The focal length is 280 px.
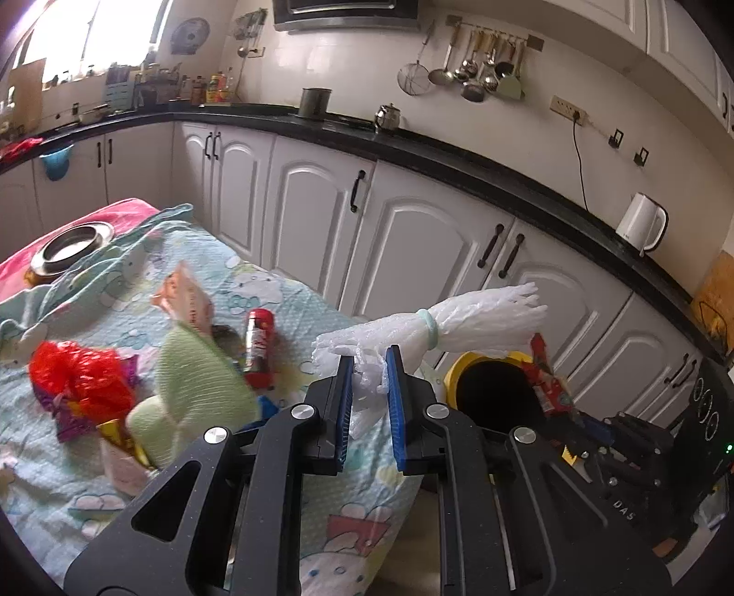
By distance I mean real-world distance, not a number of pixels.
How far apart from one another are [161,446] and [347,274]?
0.808m

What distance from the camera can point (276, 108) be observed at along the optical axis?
1.064 metres

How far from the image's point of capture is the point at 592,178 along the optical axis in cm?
81.5

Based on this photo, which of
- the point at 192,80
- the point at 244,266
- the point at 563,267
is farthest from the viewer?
the point at 192,80

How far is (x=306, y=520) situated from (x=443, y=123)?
133.3 cm

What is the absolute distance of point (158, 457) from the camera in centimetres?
13.9

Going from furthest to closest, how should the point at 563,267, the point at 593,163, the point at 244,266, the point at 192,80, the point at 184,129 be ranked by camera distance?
the point at 192,80 > the point at 184,129 > the point at 593,163 > the point at 563,267 > the point at 244,266

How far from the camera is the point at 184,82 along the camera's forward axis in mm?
1205

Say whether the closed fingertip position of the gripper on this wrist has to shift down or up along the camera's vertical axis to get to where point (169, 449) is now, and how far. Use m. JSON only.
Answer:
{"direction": "down", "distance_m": 0.076}

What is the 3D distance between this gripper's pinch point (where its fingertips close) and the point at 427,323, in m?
0.038

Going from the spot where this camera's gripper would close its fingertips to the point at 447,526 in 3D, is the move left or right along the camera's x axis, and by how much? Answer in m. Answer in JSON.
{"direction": "right", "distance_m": 0.017}

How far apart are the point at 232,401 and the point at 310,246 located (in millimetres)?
842

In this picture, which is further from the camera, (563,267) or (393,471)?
(563,267)

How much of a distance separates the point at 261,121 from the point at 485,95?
902 millimetres

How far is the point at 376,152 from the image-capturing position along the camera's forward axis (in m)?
0.685

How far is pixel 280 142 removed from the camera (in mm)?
826

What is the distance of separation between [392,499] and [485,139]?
4.096 feet

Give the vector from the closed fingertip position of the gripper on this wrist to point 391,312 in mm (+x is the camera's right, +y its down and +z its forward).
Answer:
(78, 33, 773)

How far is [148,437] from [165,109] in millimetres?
1863

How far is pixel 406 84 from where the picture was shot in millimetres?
1003

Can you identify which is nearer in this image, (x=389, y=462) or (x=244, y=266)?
(x=389, y=462)

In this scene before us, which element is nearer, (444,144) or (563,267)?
(563,267)

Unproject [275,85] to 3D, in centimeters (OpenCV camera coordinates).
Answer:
(-55.8, -125.0, 131.5)

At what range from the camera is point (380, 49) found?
3.211 feet

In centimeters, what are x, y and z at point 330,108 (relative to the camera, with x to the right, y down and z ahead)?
(-19.0, -95.8, 124.5)

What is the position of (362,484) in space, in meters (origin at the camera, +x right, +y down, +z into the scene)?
(-0.004, 0.165, 0.202)

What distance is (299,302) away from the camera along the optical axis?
369 mm
